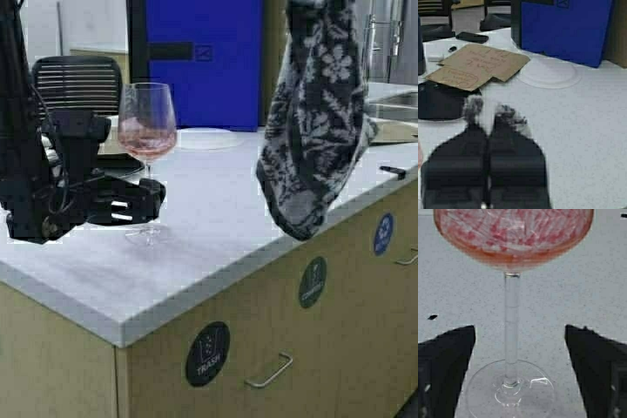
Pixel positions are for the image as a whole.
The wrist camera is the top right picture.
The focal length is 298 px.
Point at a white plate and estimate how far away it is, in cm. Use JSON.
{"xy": [548, 73], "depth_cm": 95.1}
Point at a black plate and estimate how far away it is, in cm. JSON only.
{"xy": [435, 99], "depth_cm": 83.6}
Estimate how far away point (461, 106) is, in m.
0.811
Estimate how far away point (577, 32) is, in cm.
95.6
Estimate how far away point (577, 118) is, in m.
0.768
